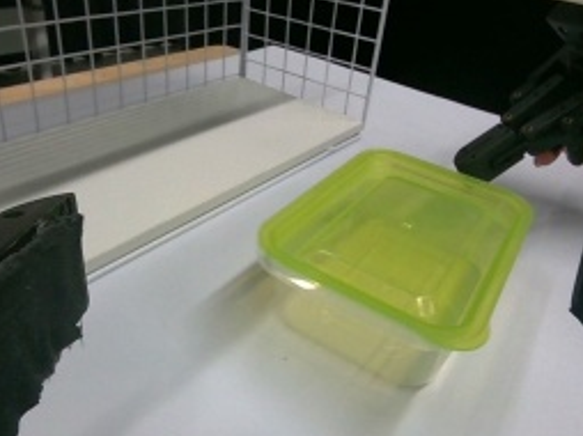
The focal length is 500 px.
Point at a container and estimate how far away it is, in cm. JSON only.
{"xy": [398, 251], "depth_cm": 29.9}
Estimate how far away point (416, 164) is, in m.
0.332
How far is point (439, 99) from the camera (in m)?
0.588
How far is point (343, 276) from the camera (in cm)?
27.6
